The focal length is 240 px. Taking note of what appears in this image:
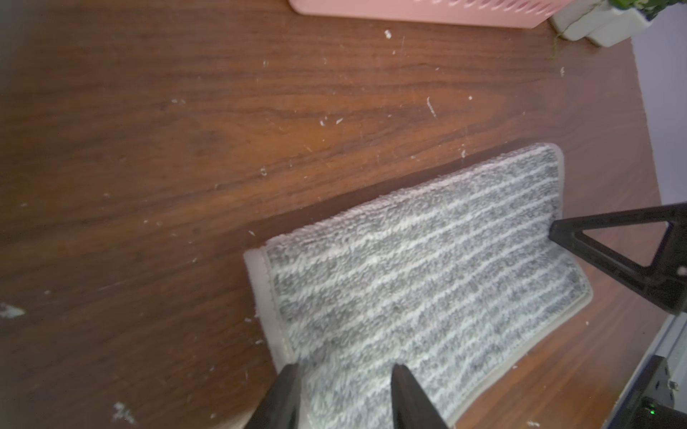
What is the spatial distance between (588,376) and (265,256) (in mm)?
330

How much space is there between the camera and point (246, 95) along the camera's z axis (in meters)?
0.115

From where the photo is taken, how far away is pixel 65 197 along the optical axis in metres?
0.088

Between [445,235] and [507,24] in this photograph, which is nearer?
[445,235]

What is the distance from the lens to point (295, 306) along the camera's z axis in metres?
0.111

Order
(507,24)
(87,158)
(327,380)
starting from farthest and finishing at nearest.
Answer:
(507,24) → (327,380) → (87,158)

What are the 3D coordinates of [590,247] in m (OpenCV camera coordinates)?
(0.184, 0.016, 0.178)

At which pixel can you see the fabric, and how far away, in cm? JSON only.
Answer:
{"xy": [428, 282], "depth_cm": 14.3}

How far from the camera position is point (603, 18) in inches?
8.66

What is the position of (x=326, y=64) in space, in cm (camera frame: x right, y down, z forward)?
(-0.9, -8.3, 13.4)

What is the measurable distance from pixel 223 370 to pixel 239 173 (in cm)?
8.3

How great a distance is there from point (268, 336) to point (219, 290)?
0.095ft

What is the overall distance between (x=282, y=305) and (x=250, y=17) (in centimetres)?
13.1

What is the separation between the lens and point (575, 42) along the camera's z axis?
0.271 m

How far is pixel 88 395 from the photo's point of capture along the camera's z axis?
0.288 ft

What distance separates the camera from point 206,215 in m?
0.106

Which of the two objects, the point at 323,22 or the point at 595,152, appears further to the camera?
the point at 595,152

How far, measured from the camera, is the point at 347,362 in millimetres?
120
